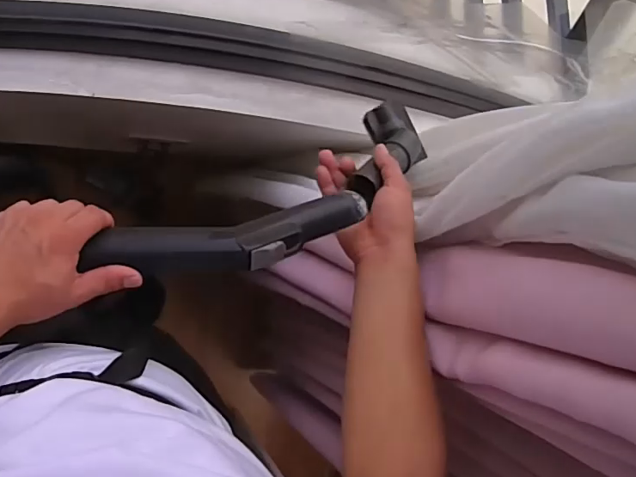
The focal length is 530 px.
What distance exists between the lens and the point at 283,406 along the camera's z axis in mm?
1265

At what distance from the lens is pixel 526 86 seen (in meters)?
0.744

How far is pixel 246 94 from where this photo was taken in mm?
729

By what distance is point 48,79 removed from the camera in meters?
0.625

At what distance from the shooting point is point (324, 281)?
2.447 ft

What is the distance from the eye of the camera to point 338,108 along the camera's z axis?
77.9 centimetres

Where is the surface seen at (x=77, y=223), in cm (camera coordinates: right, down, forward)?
(-18.5, -1.3, 38.3)

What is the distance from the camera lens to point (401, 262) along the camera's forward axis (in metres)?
0.509

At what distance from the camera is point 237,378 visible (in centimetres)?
131.2

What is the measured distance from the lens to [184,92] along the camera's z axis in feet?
2.298

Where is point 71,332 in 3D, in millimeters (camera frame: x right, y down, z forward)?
(-236, 91, 468)

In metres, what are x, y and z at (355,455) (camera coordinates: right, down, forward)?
(0.037, 0.180, 0.420)
